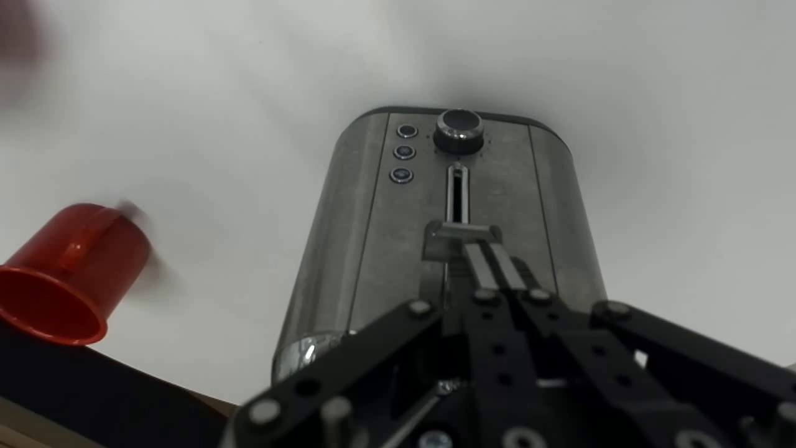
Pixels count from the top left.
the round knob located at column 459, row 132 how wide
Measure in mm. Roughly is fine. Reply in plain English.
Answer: The round knob located at column 459, row 132 measures 25 millimetres across.
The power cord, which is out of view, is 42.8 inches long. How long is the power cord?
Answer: 42.8 inches
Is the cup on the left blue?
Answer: No, it's red.
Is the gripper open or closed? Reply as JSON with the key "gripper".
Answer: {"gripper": "closed"}
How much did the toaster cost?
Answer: I can't tell the toaster's price from a photo.
